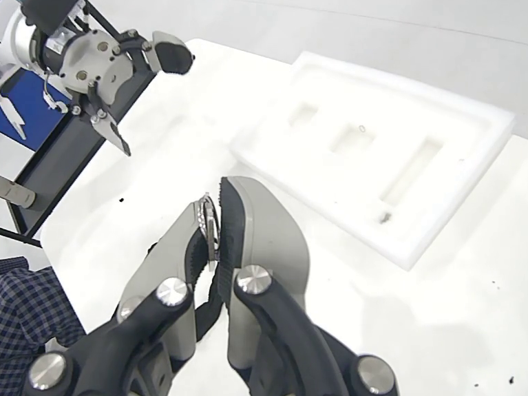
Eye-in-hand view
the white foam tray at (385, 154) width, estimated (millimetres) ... 211
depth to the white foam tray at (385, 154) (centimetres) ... 40.7
